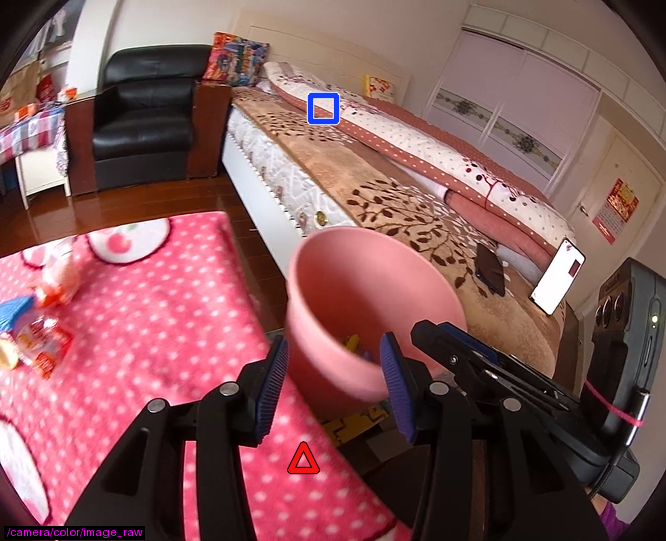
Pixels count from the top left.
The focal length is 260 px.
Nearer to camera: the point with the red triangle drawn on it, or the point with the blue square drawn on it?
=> Pretty sure it's the point with the red triangle drawn on it.
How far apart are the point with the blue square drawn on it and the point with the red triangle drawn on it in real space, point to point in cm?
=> The distance is about 108.9 centimetres.
